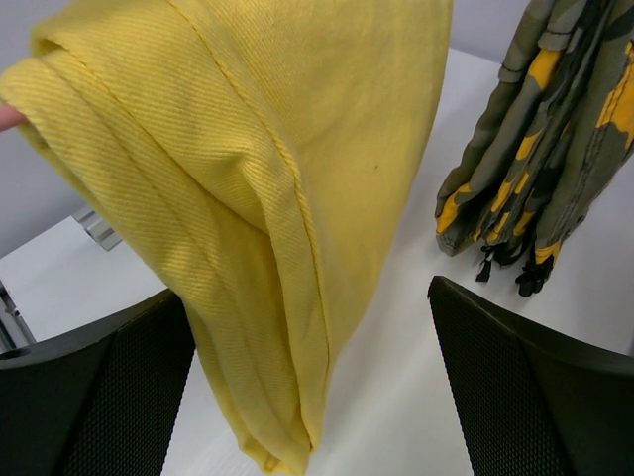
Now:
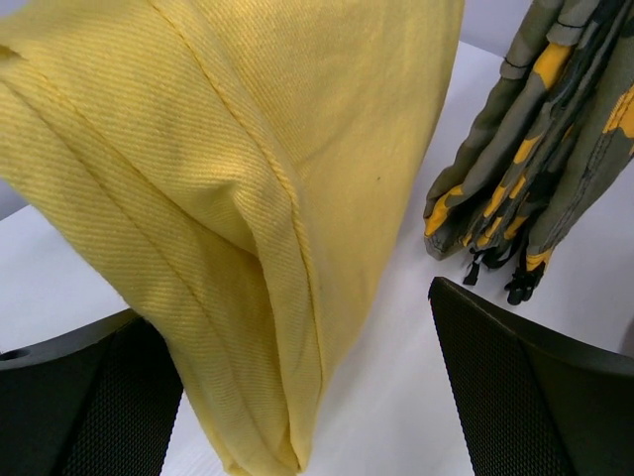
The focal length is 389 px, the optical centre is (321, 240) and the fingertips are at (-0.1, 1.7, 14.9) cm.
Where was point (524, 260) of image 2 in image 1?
[533, 254]
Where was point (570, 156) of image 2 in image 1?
[568, 151]
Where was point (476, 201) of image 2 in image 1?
[484, 200]
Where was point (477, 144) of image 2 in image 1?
[481, 143]
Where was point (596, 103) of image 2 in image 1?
[588, 101]
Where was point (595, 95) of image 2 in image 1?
[587, 94]
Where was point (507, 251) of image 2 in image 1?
[519, 248]
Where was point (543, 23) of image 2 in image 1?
[534, 31]
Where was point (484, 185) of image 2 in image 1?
[491, 183]
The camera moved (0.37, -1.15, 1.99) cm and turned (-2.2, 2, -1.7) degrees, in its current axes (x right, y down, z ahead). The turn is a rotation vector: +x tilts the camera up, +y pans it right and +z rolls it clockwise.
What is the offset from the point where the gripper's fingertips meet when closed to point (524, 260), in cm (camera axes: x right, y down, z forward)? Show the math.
In image 1: (533, 254)
Lens distortion: small
Corrected for the turn = (533, 254) rotated by (2.2, -2, 1.7) degrees = (515, 245)
Parallax in y = 245 - 260 = -15 px
Pixels from centre = 245 - 240 = 5 px
Depth = (focal length × move down - pixels from centre × move ahead) / parallax = (389 × (-1.15) - 5 × 1.99) / (-15) = (-447.35 - 9.95) / (-15) = -457.3 / (-15) = 30.5 cm
Right of the camera ≈ 16.1 cm
Down from the camera ≈ 1.5 cm
From the fingertips = (right, down, depth) - fingertips = (16.1, 1.5, 30.5) - (-0.1, 1.7, 14.9) = (16.2, -0.2, 15.6) cm
If I closed now, would that point be between the fingertips? no
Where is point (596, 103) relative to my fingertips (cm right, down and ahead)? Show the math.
In image 1: (588, 101)
Lens distortion: small
Corrected for the turn = (588, 101) rotated by (2.2, -2, 1.7) degrees = (576, 95)
Parallax in x = 576 - 596 = -20 px
Pixels from centre = 576 - 321 = 255 px
Depth = (focal length × move right - pixels from centre × move ahead) / parallax = (389 × 0.37 - 255 × 1.99) / (-20) = (143.93 - 507.45) / (-20) = -363.52 / (-20) = 18.2 cm
Right of the camera ≈ 13.1 cm
Down from the camera ≈ -6.5 cm
From the fingertips = (right, down, depth) - fingertips = (13.1, -6.5, 18.2) - (-0.1, 1.7, 14.9) = (13.2, -8.2, 3.3) cm
If I closed now, would that point be between the fingertips? no
